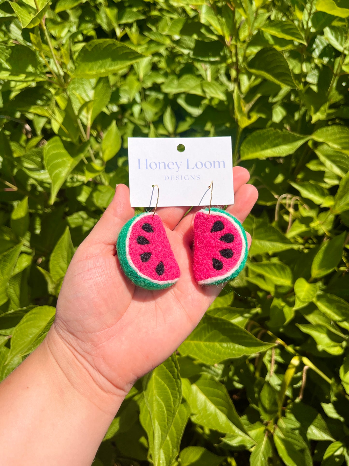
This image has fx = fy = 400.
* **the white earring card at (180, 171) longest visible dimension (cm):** 8.5
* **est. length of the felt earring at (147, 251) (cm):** 7.7
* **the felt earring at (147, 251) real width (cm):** 4.0
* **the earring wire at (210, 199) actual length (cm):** 3.0
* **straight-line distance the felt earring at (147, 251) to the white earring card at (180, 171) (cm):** 7.4
